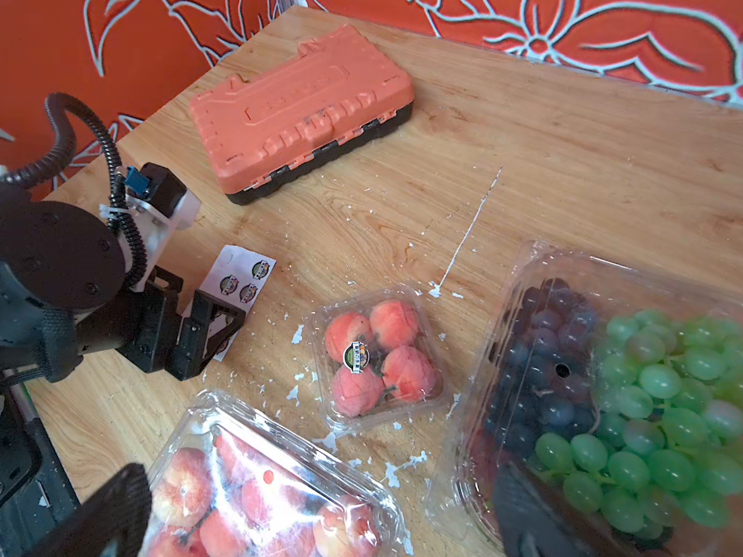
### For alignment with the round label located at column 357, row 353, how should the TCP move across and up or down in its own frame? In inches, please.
right 1.0, down 3.8

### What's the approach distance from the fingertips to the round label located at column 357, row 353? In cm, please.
17.4

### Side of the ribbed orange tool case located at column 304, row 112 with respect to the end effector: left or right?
left

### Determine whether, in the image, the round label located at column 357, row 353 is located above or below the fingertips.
above

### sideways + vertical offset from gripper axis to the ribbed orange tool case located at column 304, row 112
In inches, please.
left 1.1, up 2.3

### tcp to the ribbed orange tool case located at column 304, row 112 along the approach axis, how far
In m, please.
0.421

